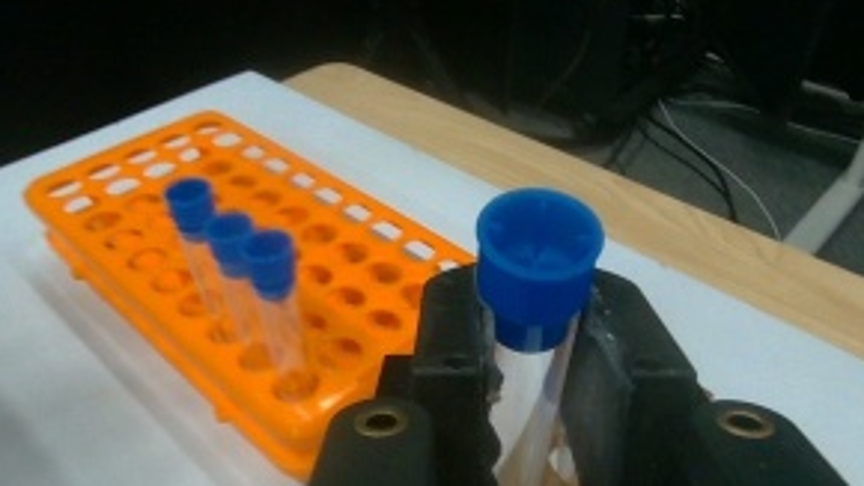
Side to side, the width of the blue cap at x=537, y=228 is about 0.5 inches.
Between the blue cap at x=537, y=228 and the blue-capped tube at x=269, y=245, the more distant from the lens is the blue-capped tube.
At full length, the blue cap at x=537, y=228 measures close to 0.7 inches.
